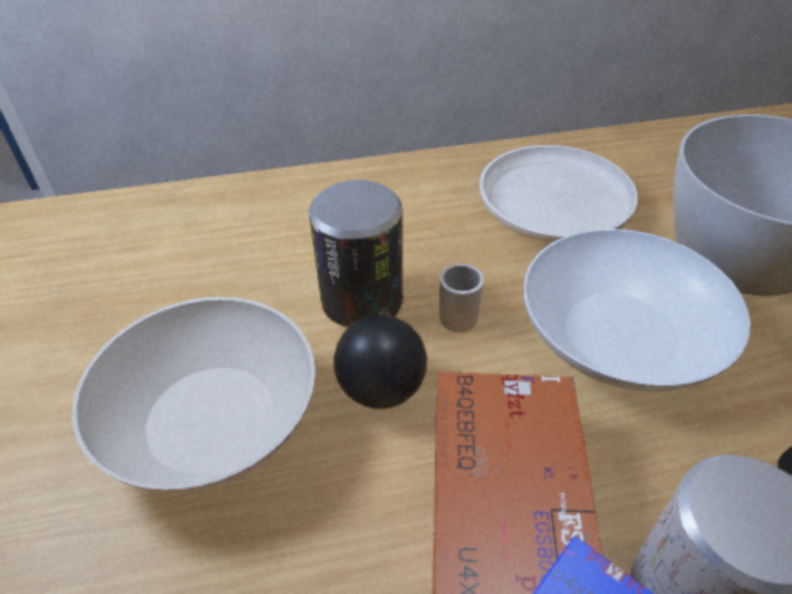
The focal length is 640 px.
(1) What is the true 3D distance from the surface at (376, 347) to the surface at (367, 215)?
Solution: 10.6 centimetres
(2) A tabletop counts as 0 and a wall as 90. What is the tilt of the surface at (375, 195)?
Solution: 0°
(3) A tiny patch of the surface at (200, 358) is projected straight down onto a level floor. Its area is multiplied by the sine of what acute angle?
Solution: 47°
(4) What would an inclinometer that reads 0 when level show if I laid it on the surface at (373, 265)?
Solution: 90°
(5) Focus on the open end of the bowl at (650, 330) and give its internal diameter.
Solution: 17.1 centimetres
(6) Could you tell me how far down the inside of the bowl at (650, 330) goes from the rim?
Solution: 4.1 centimetres
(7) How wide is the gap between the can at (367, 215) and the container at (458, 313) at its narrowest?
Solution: 3.3 centimetres
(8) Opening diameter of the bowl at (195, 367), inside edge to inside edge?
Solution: 16.1 centimetres
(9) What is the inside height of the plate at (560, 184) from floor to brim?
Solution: 1.7 centimetres
